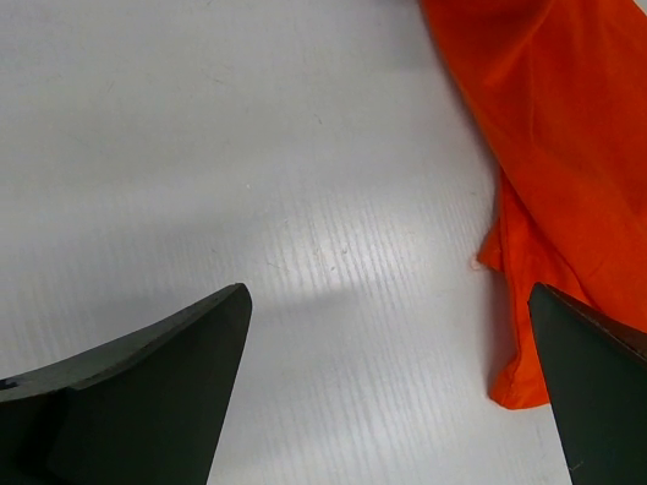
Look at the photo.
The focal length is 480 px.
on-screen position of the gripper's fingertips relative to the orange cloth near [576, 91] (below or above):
below
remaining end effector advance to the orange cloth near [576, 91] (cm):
17
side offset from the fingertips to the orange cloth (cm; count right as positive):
13
